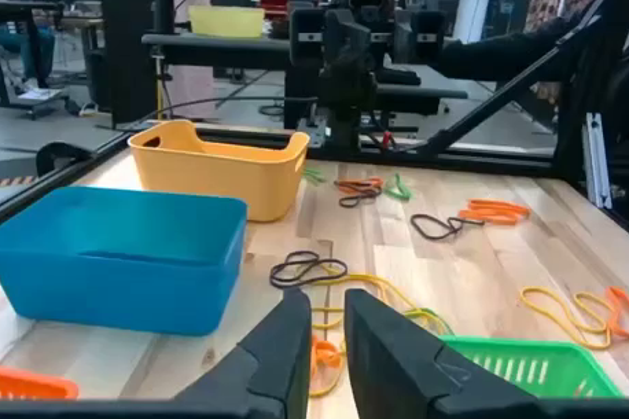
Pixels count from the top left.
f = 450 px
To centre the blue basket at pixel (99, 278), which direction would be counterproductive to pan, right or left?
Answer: right
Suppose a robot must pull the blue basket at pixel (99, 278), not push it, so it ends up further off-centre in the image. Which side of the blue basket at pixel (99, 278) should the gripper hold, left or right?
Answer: left
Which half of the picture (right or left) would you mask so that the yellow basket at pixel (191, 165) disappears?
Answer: left
